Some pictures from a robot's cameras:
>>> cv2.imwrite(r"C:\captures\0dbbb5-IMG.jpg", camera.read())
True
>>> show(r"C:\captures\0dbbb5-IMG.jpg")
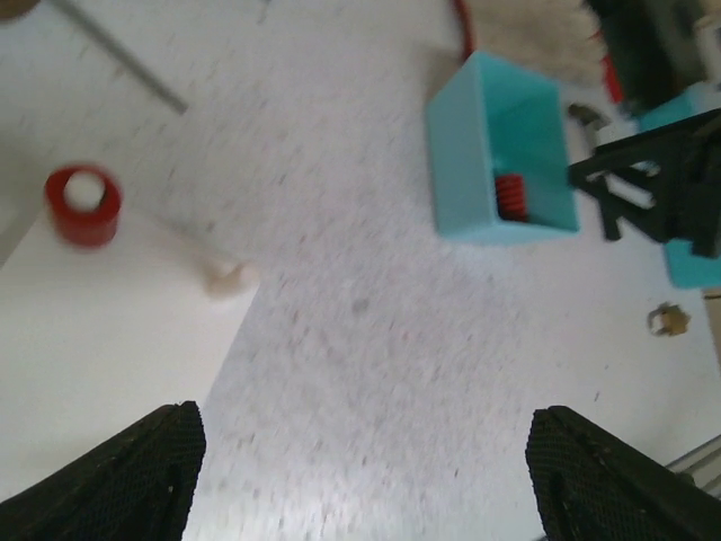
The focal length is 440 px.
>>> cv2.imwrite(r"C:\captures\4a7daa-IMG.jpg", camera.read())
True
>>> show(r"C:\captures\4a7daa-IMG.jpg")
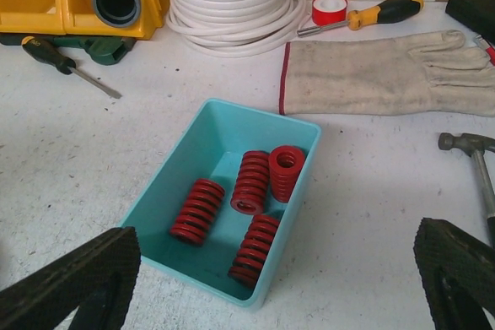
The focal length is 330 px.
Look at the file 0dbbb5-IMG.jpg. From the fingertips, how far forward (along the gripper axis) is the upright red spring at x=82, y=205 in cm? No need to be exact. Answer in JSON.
{"result_cm": 11}
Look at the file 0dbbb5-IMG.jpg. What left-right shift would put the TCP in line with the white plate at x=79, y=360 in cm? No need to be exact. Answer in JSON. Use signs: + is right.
{"right_cm": -15}
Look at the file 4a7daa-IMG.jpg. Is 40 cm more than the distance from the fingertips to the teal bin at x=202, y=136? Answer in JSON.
{"result": true}
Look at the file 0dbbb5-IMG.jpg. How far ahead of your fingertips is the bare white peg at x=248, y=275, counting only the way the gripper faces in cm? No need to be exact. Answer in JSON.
{"result_cm": 12}
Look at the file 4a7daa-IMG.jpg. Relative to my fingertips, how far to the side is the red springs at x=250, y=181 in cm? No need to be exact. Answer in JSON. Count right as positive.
{"right_cm": -2}
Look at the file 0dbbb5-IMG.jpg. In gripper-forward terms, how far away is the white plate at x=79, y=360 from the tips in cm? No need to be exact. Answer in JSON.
{"result_cm": 11}
